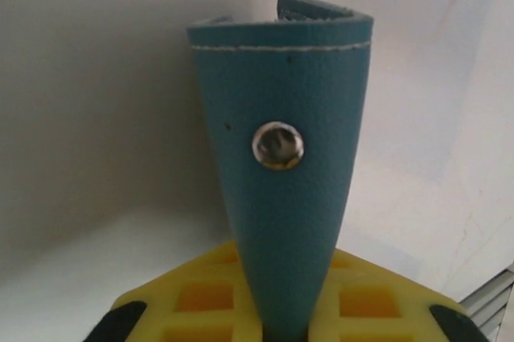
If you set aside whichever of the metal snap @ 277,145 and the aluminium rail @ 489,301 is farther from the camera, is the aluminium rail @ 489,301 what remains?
No.
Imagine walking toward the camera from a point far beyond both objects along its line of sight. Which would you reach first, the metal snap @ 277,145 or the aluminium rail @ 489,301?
The aluminium rail.
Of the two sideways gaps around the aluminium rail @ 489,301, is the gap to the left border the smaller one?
No.
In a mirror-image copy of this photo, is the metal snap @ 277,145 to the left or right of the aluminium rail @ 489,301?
Right.
